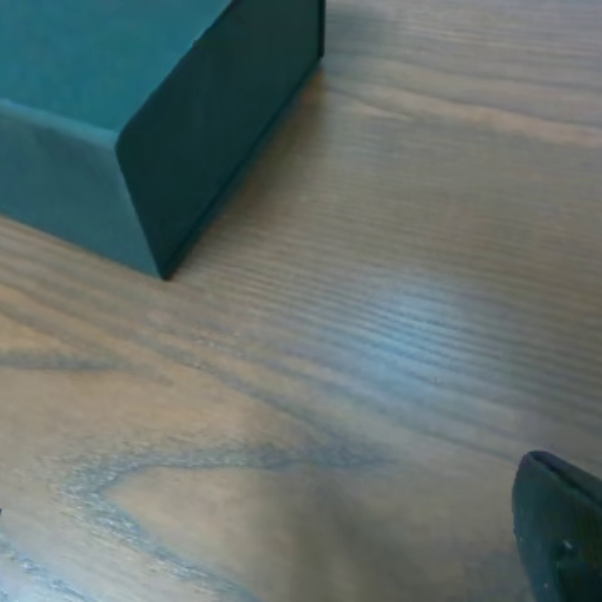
(1) What translation of the gripper, in its own frame, lands the fingertips on the box at (x=81, y=111)? Tell me briefly.
Solution: Travel 2 in left, 2 in up and 5 in forward.
